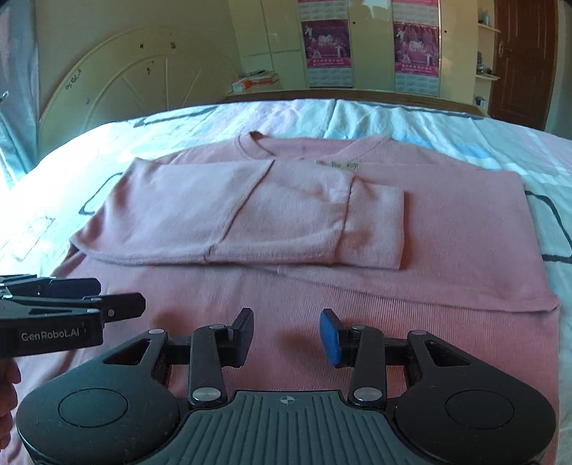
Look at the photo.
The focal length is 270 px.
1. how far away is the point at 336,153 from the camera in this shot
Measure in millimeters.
The point at 336,153 sits about 314 mm away.
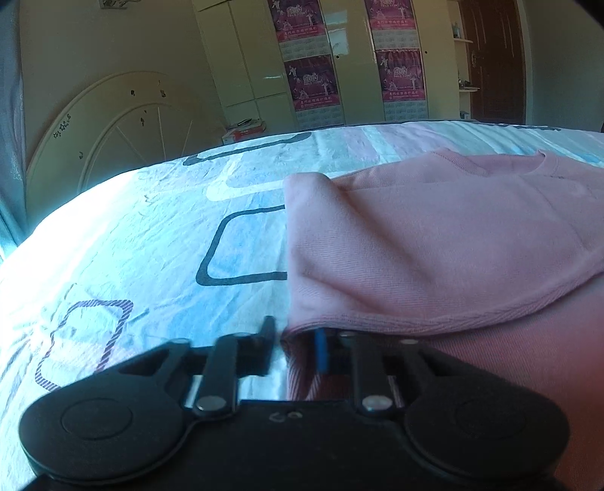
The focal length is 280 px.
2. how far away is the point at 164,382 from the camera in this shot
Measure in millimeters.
The point at 164,382 sits about 67 mm away.
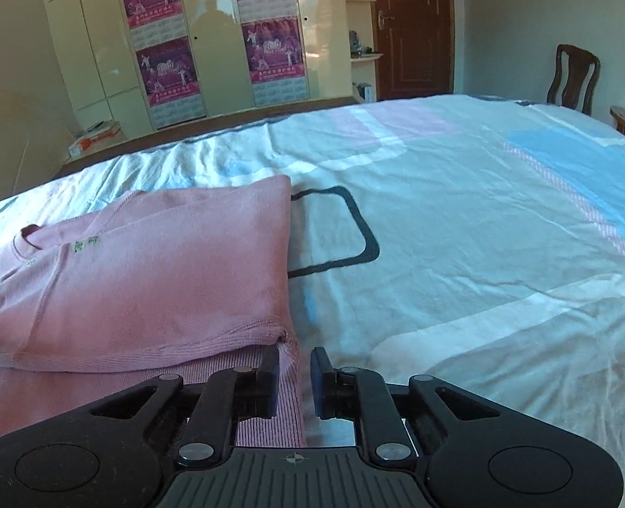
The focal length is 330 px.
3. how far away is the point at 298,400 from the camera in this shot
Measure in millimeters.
The point at 298,400 sits about 153 mm away.
